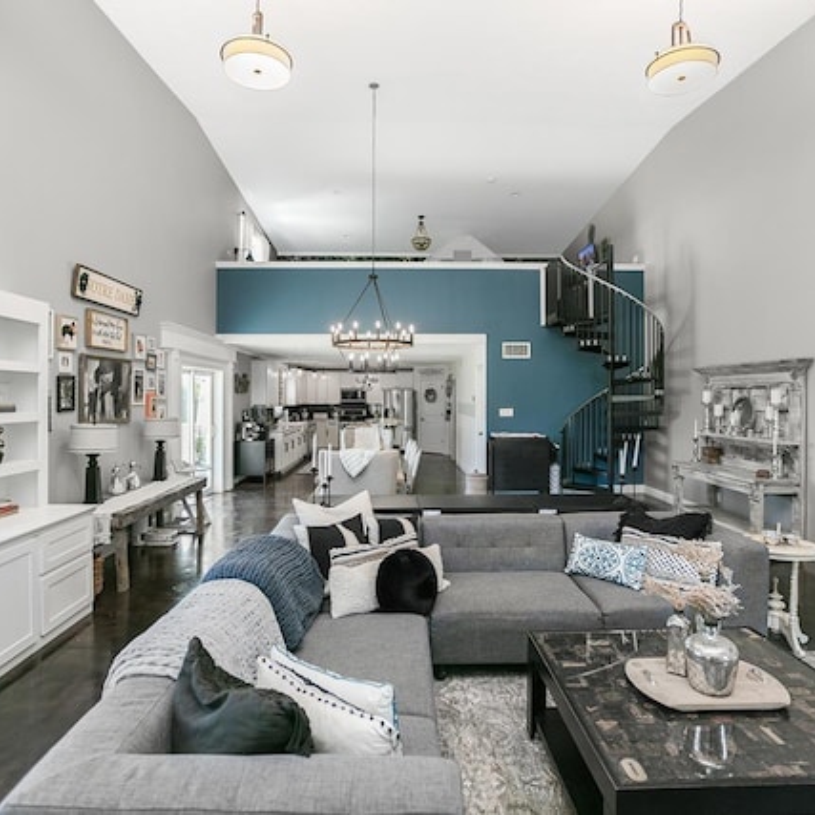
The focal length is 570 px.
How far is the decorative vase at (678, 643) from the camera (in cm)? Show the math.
Opposite edges: (679, 611), (673, 674)
Physical size ~ 23.8 cm
Apparent size = sqrt((679 - 673)**2 + (674 - 611)**2) = 63 px
Distance = focal length * physical size / apparent size = 570 * 23.8 / 63 = 215.3 cm
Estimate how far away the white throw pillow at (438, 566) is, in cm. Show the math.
Opposite edges: (428, 545), (448, 587)
Physical size ~ 26.3 cm
Apparent size = sqrt((448 - 428)**2 + (587 - 545)**2) = 47 px
Distance = focal length * physical size / apparent size = 570 * 26.3 / 47 = 319.0 cm
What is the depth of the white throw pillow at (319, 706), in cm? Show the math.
Opposite edges: (255, 672), (402, 752)
Physical size ~ 40.7 cm
Apparent size = sqrt((402 - 255)**2 + (752 - 672)**2) = 167 px
Distance = focal length * physical size / apparent size = 570 * 40.7 / 167 = 138.9 cm
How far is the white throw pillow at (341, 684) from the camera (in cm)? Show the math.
Opposite edges: (272, 647), (396, 707)
Physical size ~ 36.6 cm
Apparent size = sqrt((396 - 272)**2 + (707 - 647)**2) = 138 px
Distance = focal length * physical size / apparent size = 570 * 36.6 / 138 = 151.2 cm
